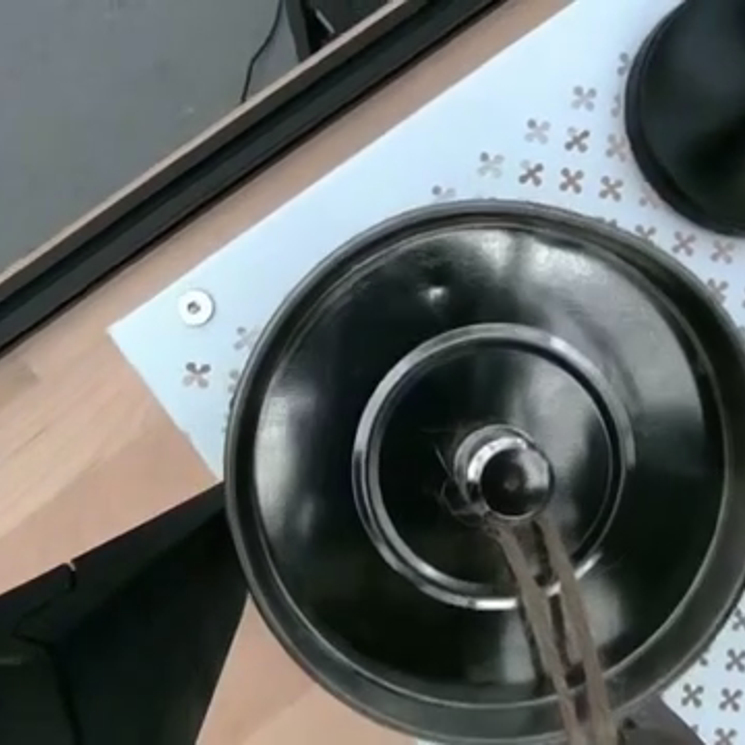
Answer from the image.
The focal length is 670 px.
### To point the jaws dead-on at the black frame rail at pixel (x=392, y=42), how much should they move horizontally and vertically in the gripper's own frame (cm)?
left 2.5, up 9.6

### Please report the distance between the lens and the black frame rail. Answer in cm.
30.4

